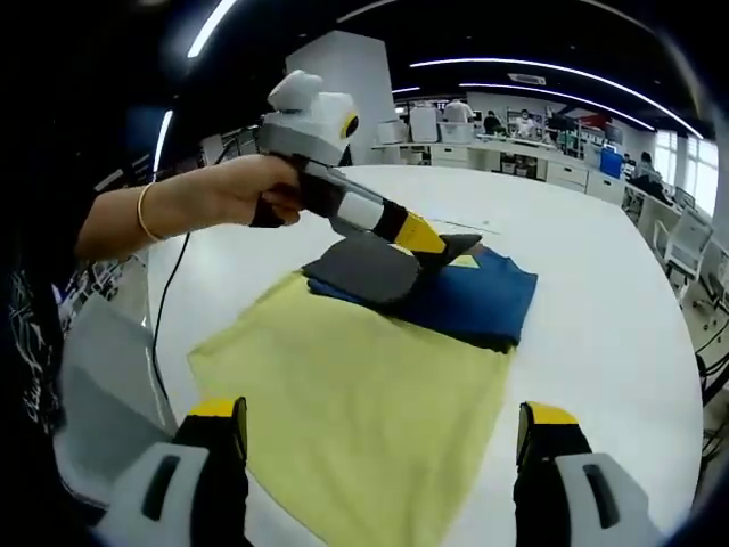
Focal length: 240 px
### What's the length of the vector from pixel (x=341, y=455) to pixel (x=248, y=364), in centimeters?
15.6 cm

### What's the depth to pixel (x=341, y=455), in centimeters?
16.1 cm

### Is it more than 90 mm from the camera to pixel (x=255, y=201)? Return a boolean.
true

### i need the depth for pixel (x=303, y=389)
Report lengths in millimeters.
216 mm

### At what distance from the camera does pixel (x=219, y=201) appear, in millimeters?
152 mm

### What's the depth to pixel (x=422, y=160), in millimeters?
3445 mm

